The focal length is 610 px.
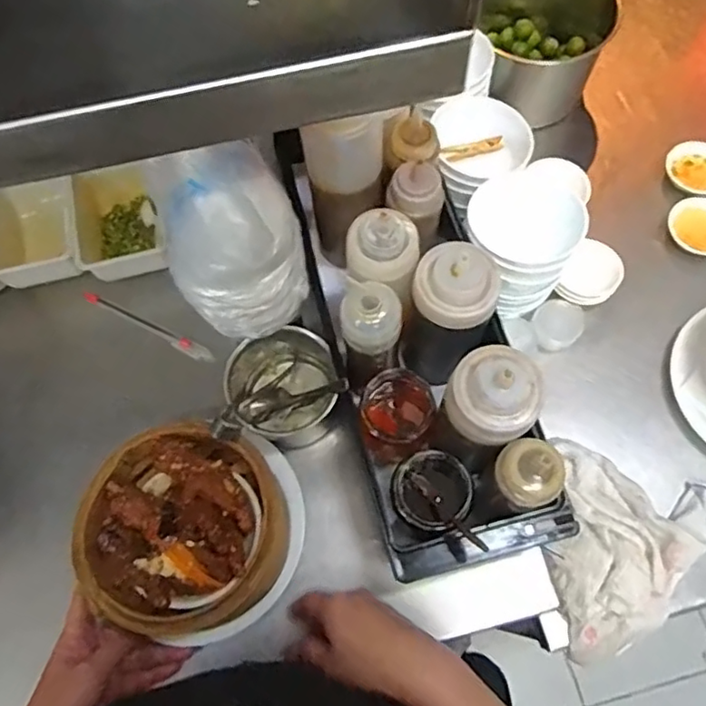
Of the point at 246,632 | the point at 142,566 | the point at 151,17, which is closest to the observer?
the point at 151,17

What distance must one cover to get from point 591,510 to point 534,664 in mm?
828

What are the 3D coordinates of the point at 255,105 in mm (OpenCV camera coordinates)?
(-38, -96, 235)

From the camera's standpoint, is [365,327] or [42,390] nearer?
[365,327]

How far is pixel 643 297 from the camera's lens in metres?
0.695

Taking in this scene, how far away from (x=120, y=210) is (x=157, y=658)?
1.493ft

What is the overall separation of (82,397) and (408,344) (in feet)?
1.114

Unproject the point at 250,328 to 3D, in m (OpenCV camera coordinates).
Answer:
(-0.086, -0.020, 0.506)

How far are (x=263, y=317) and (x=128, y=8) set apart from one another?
0.894 feet

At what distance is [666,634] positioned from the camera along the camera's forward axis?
4.063ft

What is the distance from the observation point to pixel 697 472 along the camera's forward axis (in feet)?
1.961

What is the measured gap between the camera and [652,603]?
0.543 metres

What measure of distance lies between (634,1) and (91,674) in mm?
987

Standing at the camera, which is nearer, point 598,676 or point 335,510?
point 335,510

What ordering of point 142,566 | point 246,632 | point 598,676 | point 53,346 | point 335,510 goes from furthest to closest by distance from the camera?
point 598,676 > point 53,346 > point 335,510 > point 246,632 > point 142,566

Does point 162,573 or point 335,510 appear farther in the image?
point 335,510

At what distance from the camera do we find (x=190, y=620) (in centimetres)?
45.6

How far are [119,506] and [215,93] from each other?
362 mm

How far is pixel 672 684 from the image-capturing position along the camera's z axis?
3.988 ft

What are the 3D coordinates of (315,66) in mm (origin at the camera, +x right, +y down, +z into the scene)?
(-14, -106, 224)

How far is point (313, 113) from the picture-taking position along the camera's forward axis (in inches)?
9.68

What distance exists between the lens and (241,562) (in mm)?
461

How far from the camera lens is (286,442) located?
0.585 metres
